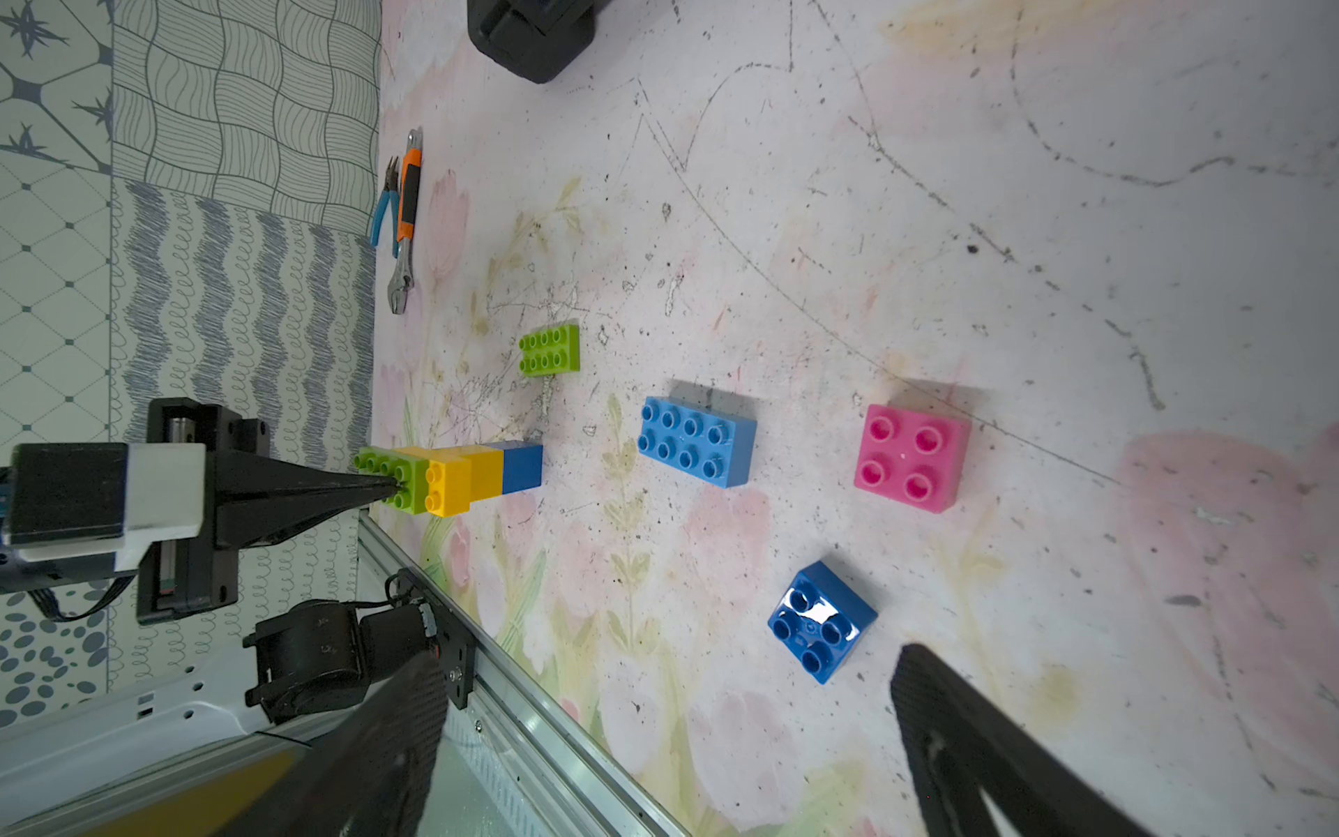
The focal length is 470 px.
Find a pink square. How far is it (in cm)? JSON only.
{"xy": [909, 457], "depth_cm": 17.3}
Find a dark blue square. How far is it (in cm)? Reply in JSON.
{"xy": [822, 622], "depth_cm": 19.7}
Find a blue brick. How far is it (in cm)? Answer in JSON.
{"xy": [522, 466], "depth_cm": 35.9}
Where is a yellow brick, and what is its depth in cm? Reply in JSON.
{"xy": [457, 478], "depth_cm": 30.5}
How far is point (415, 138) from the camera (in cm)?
54.9
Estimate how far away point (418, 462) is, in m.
0.30
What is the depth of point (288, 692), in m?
0.40
